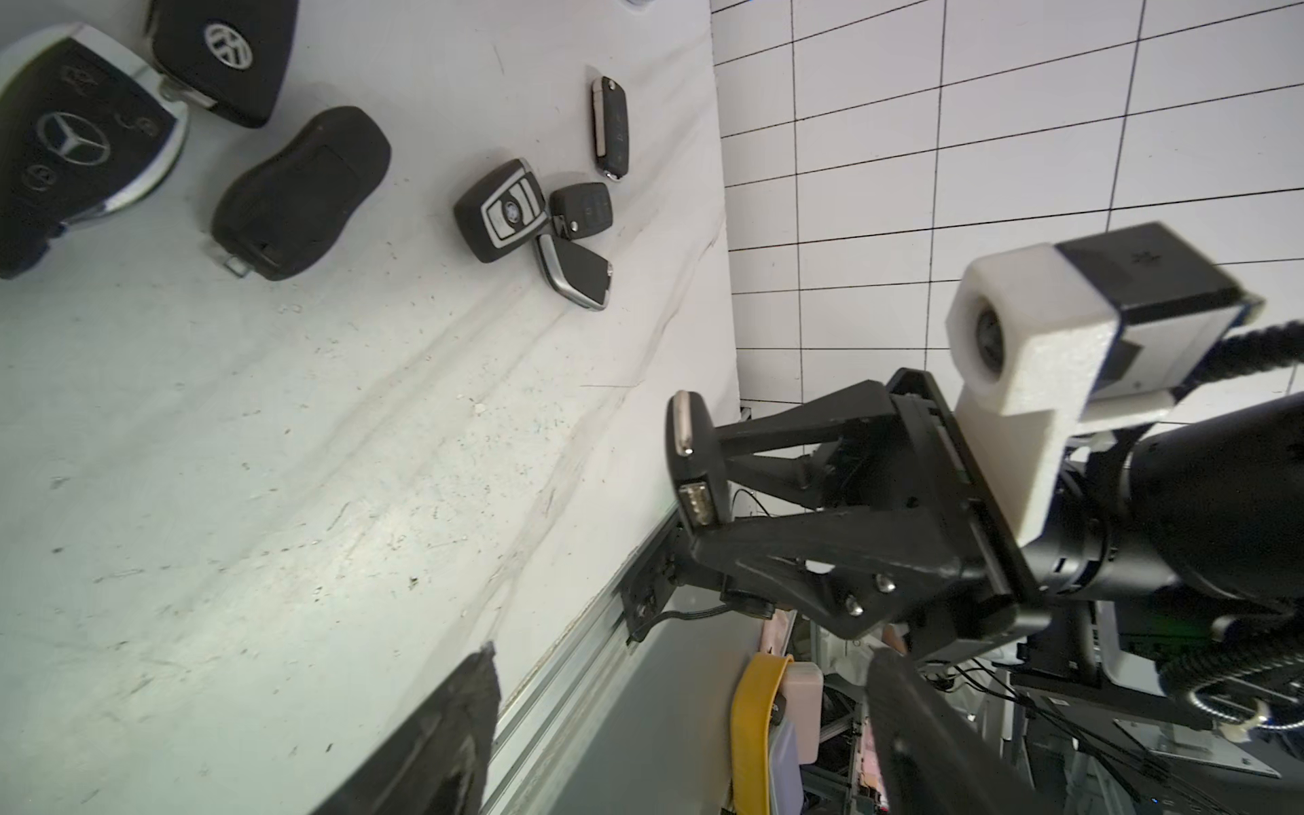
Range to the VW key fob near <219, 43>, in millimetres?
156 mm
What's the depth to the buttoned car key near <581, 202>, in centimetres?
33.5 cm
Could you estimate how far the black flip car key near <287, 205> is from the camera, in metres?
0.172 m
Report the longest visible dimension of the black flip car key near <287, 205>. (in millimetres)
78 mm
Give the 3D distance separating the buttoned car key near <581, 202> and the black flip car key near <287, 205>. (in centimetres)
19.3 cm
